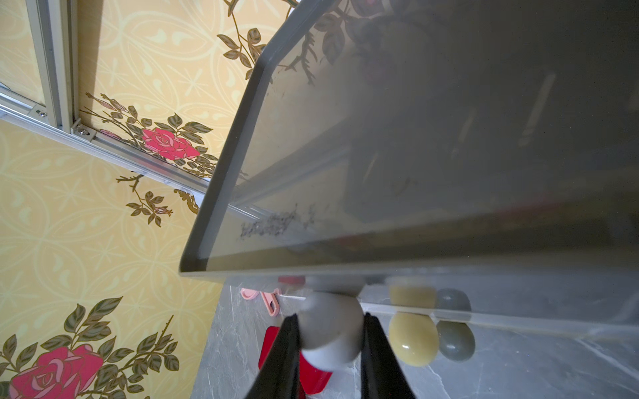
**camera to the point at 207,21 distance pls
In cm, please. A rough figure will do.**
28 cm

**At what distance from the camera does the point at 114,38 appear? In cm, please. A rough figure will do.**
31 cm

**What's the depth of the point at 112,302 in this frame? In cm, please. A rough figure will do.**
49 cm

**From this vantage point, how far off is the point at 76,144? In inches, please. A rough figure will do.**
19 in

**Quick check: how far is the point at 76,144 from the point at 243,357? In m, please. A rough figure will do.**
0.55 m

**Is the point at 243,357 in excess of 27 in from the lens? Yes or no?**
no

